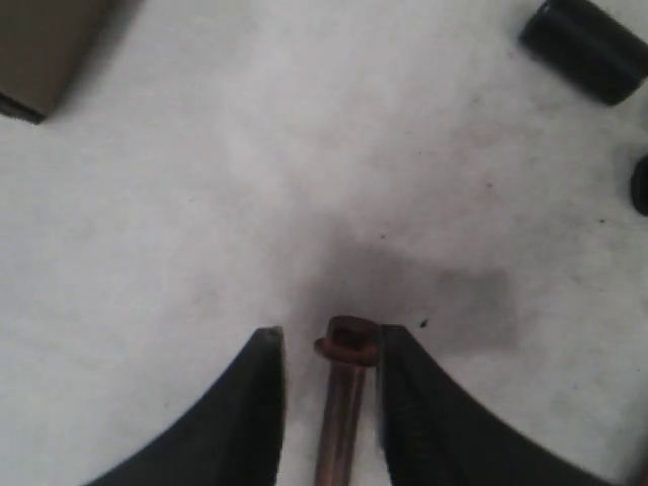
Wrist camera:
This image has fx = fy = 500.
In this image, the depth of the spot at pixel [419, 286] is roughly 0.149 m.
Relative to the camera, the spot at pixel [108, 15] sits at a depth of 0.149 m.
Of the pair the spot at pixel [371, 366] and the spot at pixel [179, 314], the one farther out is the spot at pixel [179, 314].
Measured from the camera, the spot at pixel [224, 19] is 0.150 m away.
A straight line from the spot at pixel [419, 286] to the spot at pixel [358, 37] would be 0.076 m long.
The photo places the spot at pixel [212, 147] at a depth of 0.149 m.
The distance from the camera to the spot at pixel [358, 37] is 0.150 m.
